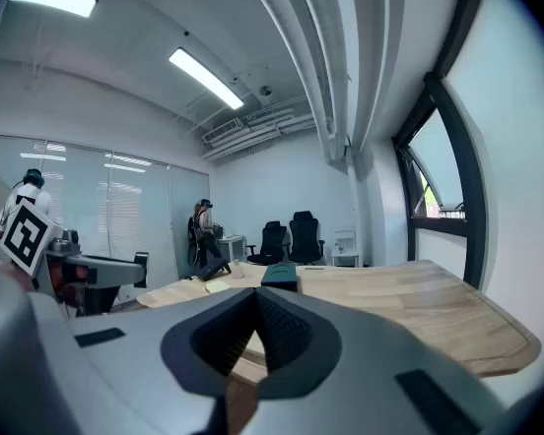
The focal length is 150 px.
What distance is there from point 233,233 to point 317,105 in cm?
303.2

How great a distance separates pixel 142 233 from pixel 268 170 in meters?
2.771

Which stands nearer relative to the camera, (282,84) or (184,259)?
(282,84)

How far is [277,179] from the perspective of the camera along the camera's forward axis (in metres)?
3.050

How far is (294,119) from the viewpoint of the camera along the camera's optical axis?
2378mm

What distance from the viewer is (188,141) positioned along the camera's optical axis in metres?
2.945

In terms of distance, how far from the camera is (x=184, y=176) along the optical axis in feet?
9.485

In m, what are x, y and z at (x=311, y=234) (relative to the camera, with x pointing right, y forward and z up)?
(0.725, 2.668, -0.312)

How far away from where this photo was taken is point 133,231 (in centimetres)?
191.1

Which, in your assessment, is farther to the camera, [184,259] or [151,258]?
[184,259]

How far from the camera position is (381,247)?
1.585m

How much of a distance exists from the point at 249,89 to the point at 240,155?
159.0 centimetres

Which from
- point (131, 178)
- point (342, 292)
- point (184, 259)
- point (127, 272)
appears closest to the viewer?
point (127, 272)

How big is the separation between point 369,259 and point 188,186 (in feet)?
12.676

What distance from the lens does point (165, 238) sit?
2.439 m

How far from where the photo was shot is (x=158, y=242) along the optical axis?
230.9cm

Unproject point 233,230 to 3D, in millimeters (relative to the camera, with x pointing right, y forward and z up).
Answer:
(-924, 3455, -320)

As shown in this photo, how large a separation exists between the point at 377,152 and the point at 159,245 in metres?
3.641

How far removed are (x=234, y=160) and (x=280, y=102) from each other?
5.661 feet

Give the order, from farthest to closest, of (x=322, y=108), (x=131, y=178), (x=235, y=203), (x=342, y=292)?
(x=235, y=203) → (x=131, y=178) → (x=322, y=108) → (x=342, y=292)

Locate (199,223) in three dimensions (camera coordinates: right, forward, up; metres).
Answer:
(-1.309, 2.505, -0.120)

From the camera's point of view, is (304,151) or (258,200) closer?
(304,151)

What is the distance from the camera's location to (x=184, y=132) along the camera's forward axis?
283.0 centimetres
